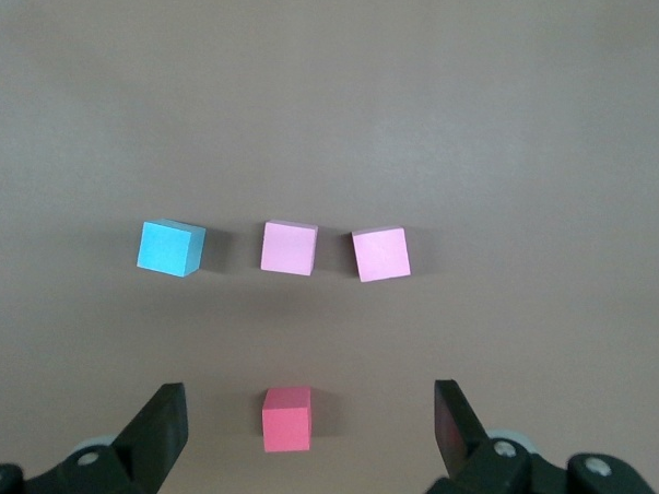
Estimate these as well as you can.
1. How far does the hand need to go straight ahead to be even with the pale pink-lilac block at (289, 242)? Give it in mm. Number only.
363
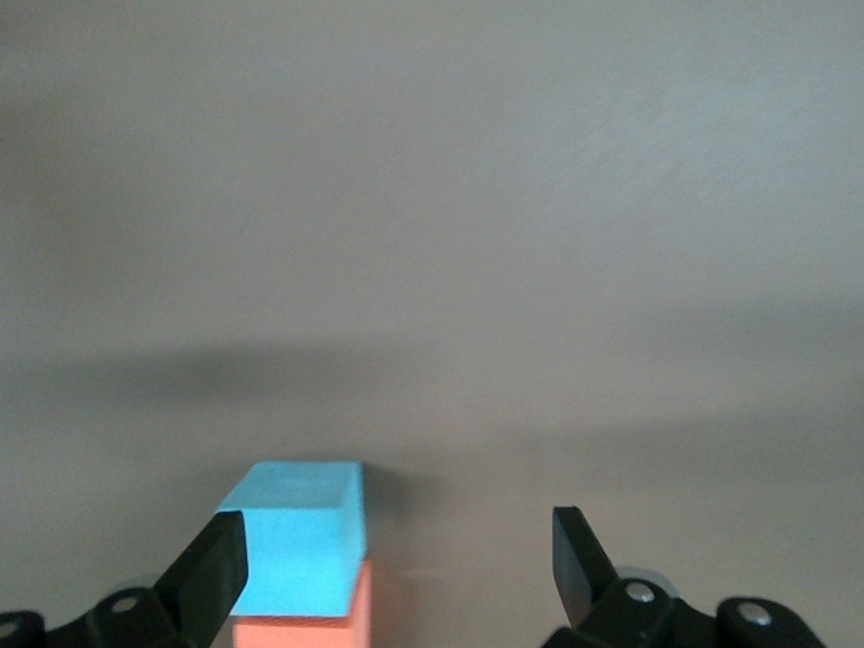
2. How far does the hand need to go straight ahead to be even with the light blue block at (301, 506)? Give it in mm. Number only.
81
